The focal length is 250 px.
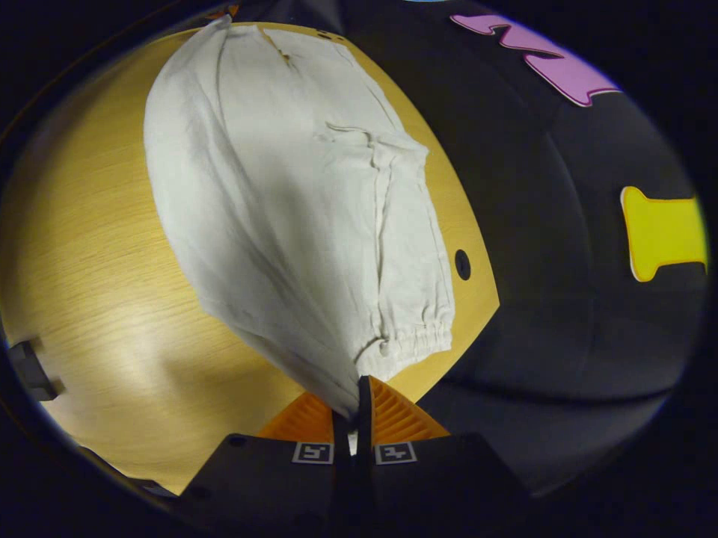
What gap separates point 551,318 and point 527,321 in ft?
0.204

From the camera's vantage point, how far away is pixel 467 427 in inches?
14.81

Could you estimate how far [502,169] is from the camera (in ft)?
1.181

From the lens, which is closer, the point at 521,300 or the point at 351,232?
the point at 351,232

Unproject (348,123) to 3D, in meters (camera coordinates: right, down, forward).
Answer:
(-0.012, -0.219, 0.263)

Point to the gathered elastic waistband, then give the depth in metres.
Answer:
[416,336], 0.250 metres

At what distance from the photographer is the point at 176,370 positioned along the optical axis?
0.114 m

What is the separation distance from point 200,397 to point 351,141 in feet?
1.085

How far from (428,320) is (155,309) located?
269 millimetres

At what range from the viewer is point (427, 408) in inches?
18.39

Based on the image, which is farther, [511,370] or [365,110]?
[511,370]

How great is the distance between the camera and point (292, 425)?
7.6 centimetres

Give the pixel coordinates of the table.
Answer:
(87,246)

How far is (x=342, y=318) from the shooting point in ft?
0.641

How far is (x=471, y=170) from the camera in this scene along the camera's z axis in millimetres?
423

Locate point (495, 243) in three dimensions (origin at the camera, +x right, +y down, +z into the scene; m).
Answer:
(0.290, -0.063, 0.447)

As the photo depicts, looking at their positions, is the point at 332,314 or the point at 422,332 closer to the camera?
the point at 332,314

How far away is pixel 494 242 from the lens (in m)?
0.449

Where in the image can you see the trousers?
(289, 209)

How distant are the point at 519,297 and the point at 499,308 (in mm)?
65
